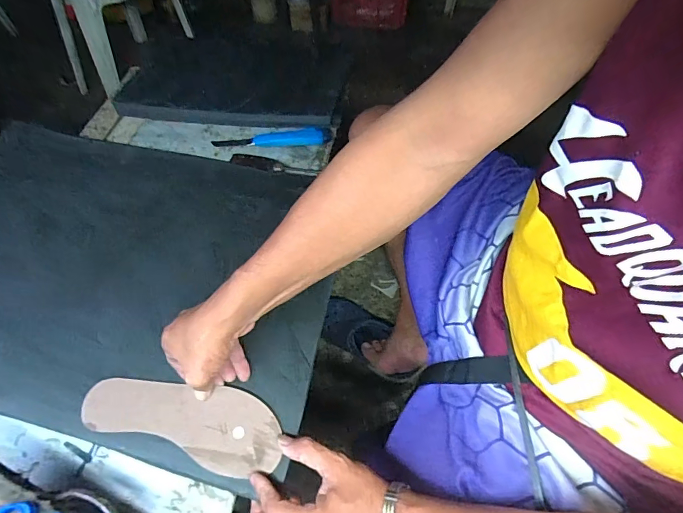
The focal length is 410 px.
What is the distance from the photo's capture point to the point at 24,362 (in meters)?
0.512

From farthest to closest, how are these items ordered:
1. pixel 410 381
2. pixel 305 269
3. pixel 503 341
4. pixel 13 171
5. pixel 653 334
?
pixel 410 381, pixel 13 171, pixel 503 341, pixel 305 269, pixel 653 334

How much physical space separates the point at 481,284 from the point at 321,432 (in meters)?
0.572

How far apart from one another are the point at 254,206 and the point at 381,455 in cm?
61.4

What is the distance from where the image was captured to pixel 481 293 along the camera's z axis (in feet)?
1.892

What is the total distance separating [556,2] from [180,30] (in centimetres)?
183.1

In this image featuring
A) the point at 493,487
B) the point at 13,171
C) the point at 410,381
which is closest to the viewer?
the point at 493,487

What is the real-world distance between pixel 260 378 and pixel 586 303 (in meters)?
0.350

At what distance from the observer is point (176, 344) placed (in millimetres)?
420

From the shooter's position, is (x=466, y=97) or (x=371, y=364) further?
(x=371, y=364)

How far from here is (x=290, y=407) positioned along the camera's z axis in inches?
19.32

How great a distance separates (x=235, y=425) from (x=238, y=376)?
0.054 meters

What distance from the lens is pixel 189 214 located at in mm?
659

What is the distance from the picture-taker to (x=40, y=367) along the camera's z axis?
20.07 inches

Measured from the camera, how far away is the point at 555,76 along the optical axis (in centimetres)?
27.6

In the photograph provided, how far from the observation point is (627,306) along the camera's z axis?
0.989 ft

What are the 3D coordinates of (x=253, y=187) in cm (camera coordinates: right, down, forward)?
(-15.1, -11.8, 68.7)

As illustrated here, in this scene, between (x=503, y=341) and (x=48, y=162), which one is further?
(x=48, y=162)

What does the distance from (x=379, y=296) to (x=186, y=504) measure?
741 millimetres

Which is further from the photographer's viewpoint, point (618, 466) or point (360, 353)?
point (360, 353)

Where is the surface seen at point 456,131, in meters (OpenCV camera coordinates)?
(0.086, -0.096, 0.315)

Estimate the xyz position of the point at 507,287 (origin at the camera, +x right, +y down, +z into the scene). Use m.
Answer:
(0.178, 0.032, 0.466)

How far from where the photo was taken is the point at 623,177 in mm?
274
